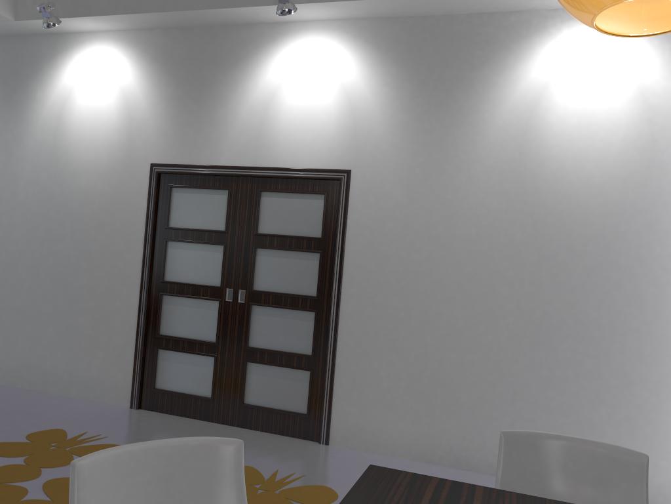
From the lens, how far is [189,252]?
480cm

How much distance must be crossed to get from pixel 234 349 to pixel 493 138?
253 cm

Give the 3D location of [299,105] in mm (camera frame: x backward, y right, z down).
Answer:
(-4497, -276, -1128)

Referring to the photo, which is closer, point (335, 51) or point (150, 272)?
point (335, 51)

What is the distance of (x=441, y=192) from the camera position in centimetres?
414

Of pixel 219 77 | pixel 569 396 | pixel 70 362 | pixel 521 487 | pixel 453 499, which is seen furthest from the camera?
pixel 70 362

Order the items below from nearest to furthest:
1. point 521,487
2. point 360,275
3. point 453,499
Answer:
point 453,499, point 521,487, point 360,275

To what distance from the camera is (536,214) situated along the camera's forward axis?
12.9ft

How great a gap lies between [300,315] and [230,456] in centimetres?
267

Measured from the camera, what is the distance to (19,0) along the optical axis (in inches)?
197

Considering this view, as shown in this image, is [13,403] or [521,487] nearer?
[521,487]

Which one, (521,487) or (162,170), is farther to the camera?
(162,170)

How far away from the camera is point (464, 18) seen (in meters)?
4.13

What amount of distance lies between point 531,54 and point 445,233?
135 cm

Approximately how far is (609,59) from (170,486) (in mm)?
3686

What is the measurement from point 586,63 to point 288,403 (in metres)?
3.22

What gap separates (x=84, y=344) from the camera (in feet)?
16.5

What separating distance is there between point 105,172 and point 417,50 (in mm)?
2819

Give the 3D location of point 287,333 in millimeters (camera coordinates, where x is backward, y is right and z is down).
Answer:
(-4504, -368, 627)

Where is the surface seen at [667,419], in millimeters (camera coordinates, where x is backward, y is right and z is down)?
(-3663, 2092, 1055)

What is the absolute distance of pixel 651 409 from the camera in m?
3.69

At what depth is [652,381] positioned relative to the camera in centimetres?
370

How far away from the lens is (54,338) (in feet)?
16.8
